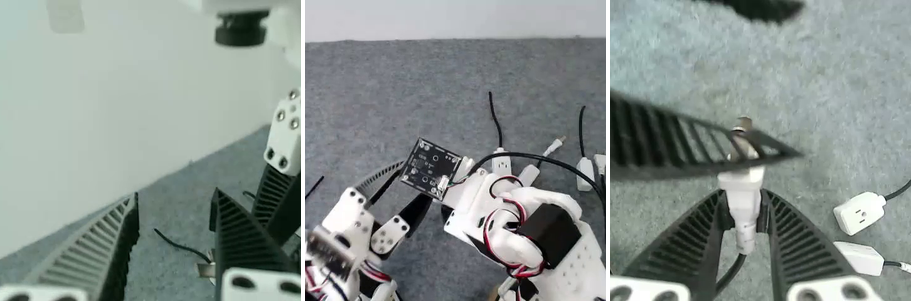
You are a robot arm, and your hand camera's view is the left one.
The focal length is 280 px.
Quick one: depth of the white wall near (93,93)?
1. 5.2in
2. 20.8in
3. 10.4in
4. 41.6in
2. 20.8in
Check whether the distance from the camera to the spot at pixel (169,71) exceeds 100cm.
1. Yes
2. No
2. No
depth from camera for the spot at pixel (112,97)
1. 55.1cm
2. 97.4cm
1. 55.1cm
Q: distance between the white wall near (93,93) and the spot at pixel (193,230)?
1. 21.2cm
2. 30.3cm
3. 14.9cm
2. 30.3cm
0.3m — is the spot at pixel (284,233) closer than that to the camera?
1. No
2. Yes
2. Yes
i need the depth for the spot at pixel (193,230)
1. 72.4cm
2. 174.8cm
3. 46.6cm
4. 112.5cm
3. 46.6cm
